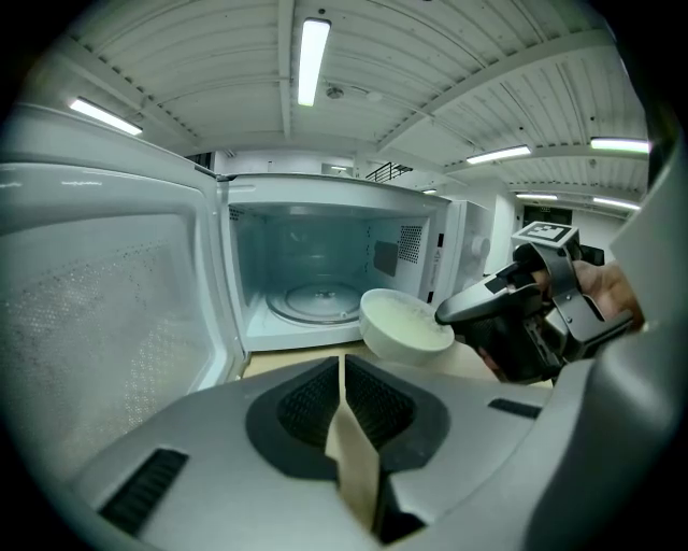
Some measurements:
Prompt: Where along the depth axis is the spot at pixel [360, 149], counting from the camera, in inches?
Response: ~117.9 in

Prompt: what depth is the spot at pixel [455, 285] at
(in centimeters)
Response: ~24.6 cm

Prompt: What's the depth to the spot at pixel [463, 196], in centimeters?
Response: ~407.5 cm

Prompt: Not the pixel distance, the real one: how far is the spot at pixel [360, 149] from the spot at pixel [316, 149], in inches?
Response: ~37.3 in

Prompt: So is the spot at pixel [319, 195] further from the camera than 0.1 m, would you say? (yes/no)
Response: Yes

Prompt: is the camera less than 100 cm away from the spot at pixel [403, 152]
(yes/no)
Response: No

